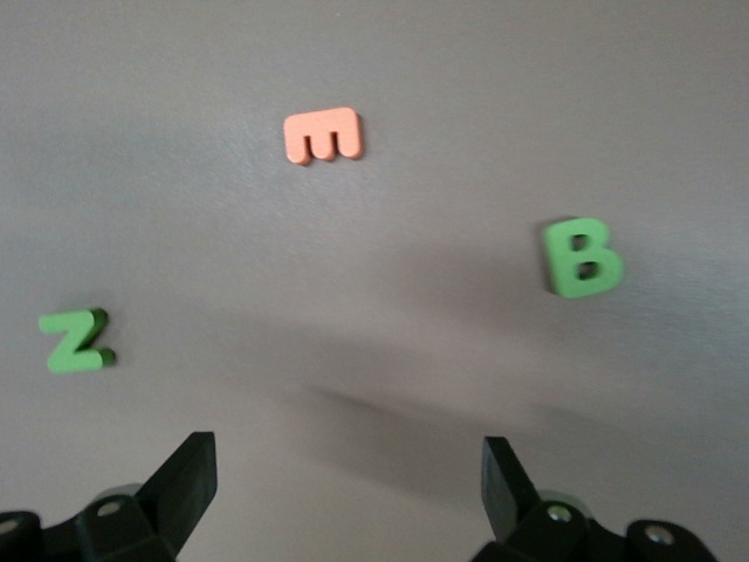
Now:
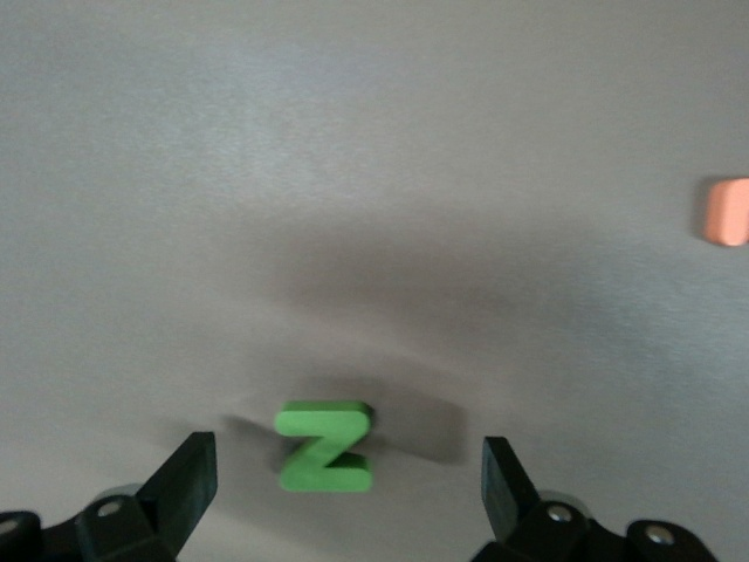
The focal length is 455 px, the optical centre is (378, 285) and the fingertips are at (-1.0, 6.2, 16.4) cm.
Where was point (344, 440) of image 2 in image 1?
[81, 333]
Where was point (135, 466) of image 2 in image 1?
out of view
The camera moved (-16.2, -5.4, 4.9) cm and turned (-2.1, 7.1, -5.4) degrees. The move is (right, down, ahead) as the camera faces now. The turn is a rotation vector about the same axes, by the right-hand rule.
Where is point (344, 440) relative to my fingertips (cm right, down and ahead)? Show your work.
In image 1: (81, 333)
Lens distortion: small
Corrected for the turn = (81, 333) rotated by (2.1, -7.1, 5.4) degrees = (-9, 286)
Shift in x = -9 − 344 = -353 px
Pixels from centre = -9 − 378 = -387 px
Depth = (focal length × move right − pixels from centre × move ahead) ÷ shift = (455 × (-16.2) − (-387) × 4.9) ÷ (-353) = (-7371 − (-1896.3)) ÷ (-353) = -5474.7 ÷ (-353) = 15.5 cm
Right of the camera = (x − centre x) × depth ÷ focal length = (344 − 378) × 15.5 ÷ 455 = -1.2 cm
Down from the camera = (y − centre y) × depth ÷ focal length = (440 − 285) × 15.5 ÷ 455 = 5.3 cm
From the fingertips = (right, down, depth) − fingertips = (-1.2, 5.3, 15.5) − (-1.0, 6.2, 16.4) = (-0.2, -0.9, -0.9) cm
If I closed now, would that point be between the fingertips? maybe
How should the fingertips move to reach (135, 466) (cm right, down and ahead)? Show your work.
In image 1: out of view, so can't triangulate
Estimated depth ≈ 16.3 cm
Right of the camera = (x − centre x) × depth ÷ focal length = (135 − 378) × 16.3 ÷ 455 = -8.7 cm
Down from the camera = (y − centre y) × depth ÷ focal length = (466 − 285) × 16.3 ÷ 455 = 6.5 cm
From the fingertips = (right, down, depth) − fingertips = (-8.7, 6.5, 16.3) − (-1.0, 6.2, 16.4) = (-7.7, 0.3, -0.1) cm
If I closed now, would that point be between the fingertips? no
